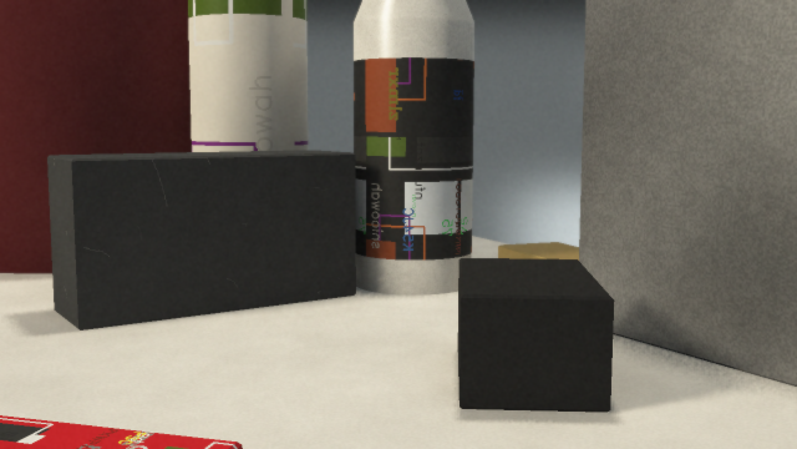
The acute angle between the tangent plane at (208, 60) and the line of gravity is 0°.
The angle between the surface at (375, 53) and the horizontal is 89°.
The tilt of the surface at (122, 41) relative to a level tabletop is 87°.
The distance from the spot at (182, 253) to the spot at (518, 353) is 15.3 cm.
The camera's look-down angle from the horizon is 7°.
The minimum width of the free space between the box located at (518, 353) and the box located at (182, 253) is 9.2 cm.
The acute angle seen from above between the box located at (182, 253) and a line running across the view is 34°.
